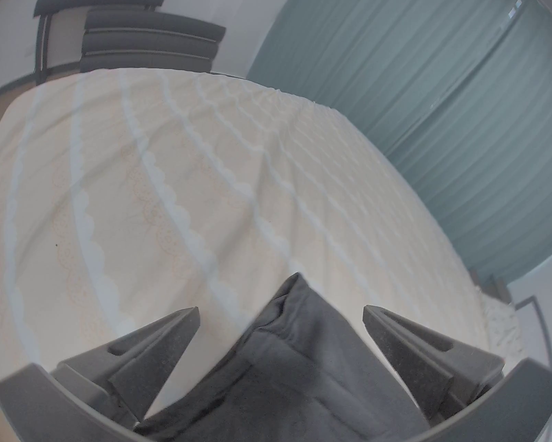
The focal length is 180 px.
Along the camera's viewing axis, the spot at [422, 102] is 903 mm out.
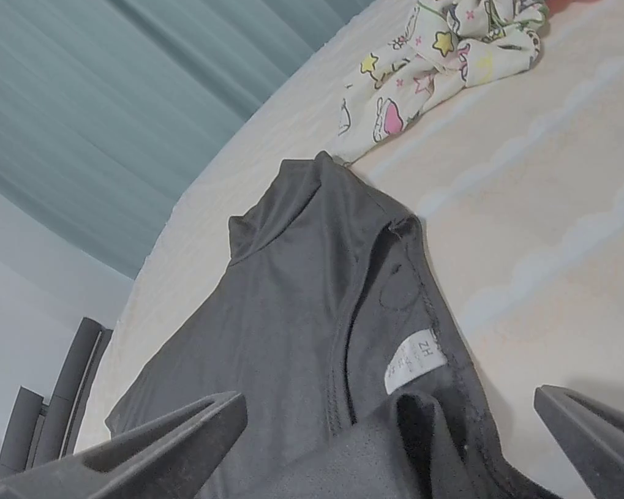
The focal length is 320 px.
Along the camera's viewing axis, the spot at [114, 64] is 1397 mm out.
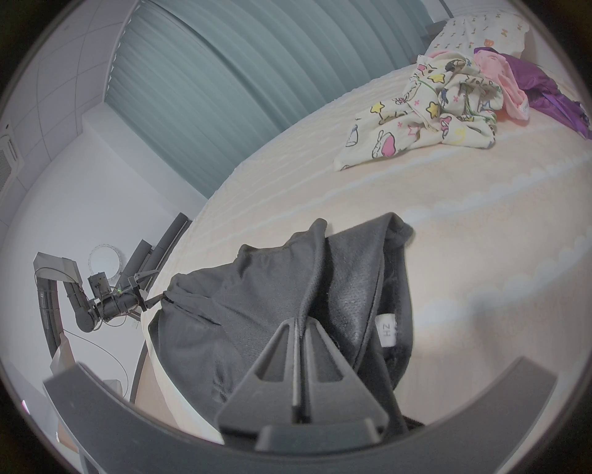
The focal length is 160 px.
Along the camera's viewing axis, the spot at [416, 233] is 107 mm out.
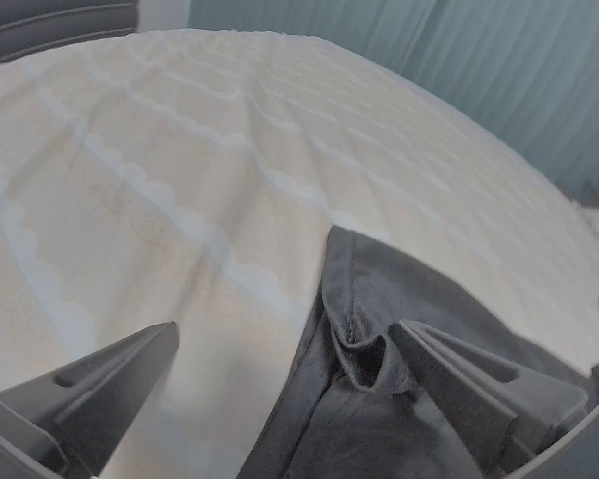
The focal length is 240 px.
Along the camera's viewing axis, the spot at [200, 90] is 231 mm out.
